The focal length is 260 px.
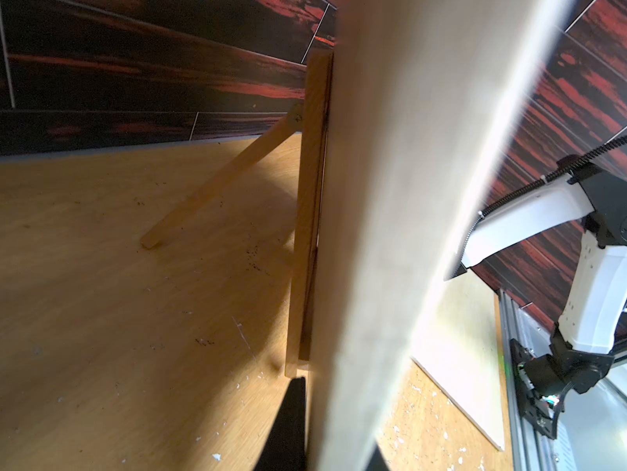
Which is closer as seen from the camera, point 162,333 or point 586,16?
point 162,333

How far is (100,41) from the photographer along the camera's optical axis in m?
0.28

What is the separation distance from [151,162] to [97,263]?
0.18 metres

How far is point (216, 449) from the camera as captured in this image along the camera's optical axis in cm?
22.6

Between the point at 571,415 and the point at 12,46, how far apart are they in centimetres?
100.5

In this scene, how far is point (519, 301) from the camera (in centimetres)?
77.9

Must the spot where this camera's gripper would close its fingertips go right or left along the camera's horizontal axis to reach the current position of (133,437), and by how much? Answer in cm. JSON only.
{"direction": "left", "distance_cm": 14.1}

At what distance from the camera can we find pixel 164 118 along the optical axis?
0.41 metres

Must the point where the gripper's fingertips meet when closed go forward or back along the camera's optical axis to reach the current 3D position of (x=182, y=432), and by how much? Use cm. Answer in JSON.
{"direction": "forward", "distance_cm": 12.6}

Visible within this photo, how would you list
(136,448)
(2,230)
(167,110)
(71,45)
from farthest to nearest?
(167,110), (71,45), (2,230), (136,448)

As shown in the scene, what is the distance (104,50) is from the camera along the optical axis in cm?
29.0

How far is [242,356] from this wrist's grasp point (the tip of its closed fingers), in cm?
21.7

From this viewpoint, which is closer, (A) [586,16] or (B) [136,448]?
(B) [136,448]

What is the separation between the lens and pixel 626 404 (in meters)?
0.70

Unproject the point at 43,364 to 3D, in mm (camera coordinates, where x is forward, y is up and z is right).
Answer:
(206, -93, -210)

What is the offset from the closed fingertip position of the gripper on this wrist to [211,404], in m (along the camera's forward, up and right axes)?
(0.149, -0.095, -0.095)

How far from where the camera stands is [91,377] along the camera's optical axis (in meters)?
0.21

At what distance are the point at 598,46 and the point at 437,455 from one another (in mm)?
779

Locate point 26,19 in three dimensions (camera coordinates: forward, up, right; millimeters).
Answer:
(234, 176, -250)

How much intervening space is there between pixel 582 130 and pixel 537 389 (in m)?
0.53

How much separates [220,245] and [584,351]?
0.63 m

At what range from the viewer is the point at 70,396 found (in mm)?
202

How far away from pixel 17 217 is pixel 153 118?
0.20 m

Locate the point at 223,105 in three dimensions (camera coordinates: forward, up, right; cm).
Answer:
(47.5, 21.7, -16.0)

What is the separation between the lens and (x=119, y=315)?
0.25 meters

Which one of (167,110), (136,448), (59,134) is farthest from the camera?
(167,110)
